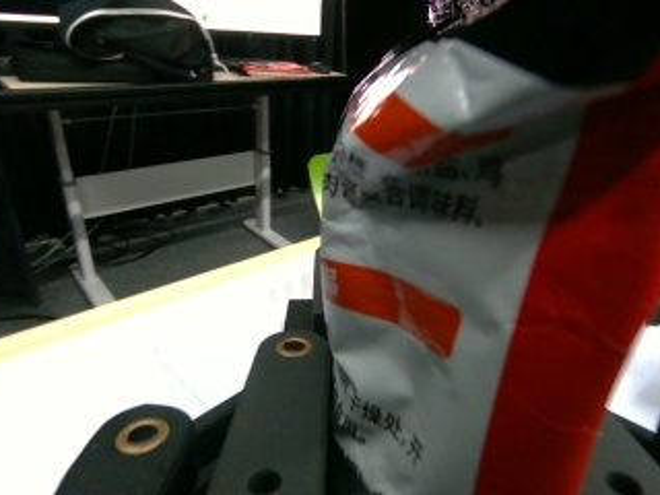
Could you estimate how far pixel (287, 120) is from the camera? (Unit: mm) It's roughly 2257 mm from the lens.
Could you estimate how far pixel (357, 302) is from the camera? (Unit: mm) It's roughly 66 mm from the lens.
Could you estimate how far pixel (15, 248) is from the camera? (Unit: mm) It's roughly 1251 mm from the lens.
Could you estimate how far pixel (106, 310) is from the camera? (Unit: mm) It's roughly 458 mm from the lens.
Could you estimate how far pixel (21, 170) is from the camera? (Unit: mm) It's roughly 1447 mm from the lens.
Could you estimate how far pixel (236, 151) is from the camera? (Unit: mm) It's roughly 2025 mm from the lens.
